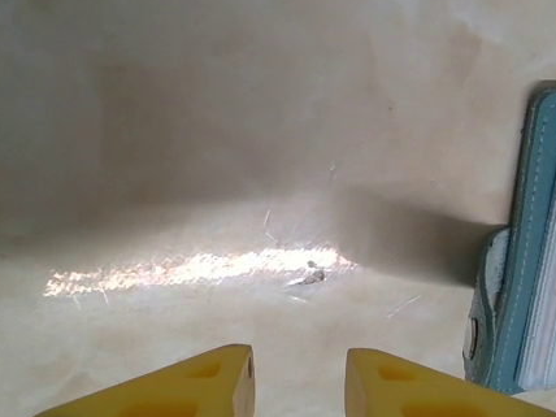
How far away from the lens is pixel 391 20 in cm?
12.0

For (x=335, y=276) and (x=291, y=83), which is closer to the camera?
(x=291, y=83)

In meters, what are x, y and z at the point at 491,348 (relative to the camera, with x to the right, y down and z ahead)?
(0.070, 0.046, 0.166)

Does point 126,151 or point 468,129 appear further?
point 468,129

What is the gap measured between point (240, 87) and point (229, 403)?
71mm

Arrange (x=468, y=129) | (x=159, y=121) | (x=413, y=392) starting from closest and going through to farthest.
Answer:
(x=413, y=392), (x=159, y=121), (x=468, y=129)

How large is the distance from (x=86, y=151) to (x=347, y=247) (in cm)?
7.0

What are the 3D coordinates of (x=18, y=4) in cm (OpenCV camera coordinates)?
(-5.0, -3.9, 9.8)

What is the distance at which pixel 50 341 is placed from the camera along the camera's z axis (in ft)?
0.409

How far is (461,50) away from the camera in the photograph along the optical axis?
0.128 meters

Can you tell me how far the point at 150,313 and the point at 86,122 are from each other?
50 millimetres

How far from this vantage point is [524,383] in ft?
0.559

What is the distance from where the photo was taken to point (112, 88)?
0.109 metres

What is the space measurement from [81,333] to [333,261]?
6.6 centimetres

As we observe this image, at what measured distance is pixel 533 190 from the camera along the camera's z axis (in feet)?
0.477

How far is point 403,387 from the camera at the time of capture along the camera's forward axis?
0.073 metres

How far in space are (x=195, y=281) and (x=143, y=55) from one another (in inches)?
2.20

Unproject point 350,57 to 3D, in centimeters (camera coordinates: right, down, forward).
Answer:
(1.7, -3.6, 12.1)

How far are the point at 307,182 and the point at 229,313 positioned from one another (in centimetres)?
4.0

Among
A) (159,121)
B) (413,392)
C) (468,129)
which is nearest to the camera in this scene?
(413,392)

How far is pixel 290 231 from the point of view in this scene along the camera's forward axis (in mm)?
133

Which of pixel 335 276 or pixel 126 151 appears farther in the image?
pixel 335 276

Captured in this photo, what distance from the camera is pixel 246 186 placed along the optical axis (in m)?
0.125
